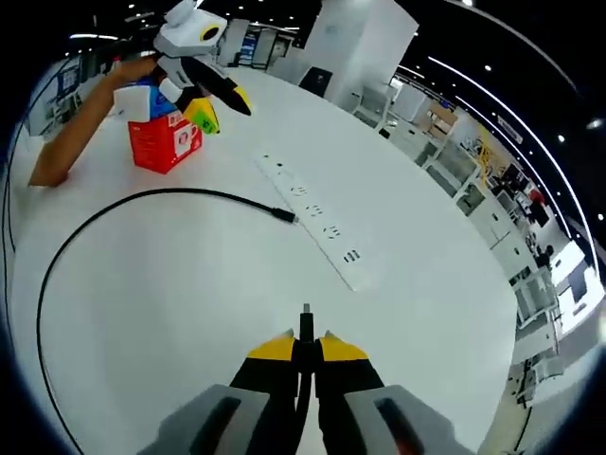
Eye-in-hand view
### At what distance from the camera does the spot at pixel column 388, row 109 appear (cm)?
Approx. 171.1cm

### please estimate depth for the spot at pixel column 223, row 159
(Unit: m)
Approx. 0.293m

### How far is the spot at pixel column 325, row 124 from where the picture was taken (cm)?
Approx. 54.1cm

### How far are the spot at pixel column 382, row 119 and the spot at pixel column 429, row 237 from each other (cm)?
Approx. 208.3cm

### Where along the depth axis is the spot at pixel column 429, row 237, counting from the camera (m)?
Approx. 0.353m

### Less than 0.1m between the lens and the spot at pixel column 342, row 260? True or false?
False

